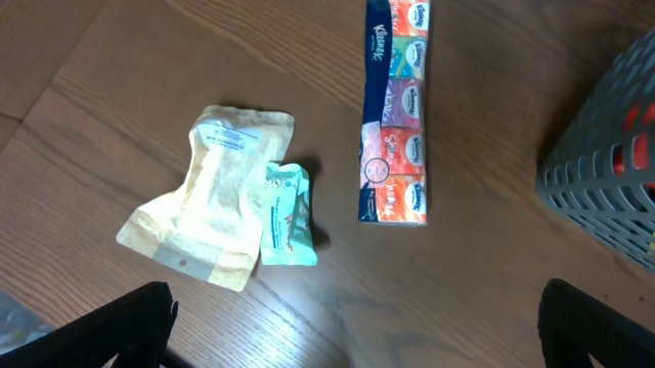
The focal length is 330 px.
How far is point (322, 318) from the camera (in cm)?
41.0
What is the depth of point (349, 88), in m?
0.441
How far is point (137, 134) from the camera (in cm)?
45.5
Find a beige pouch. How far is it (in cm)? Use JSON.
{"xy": [210, 199], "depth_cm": 39.5}
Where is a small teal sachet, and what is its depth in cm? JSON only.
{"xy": [287, 214], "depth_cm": 38.2}
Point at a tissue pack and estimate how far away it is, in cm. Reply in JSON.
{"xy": [394, 112], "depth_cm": 36.8}
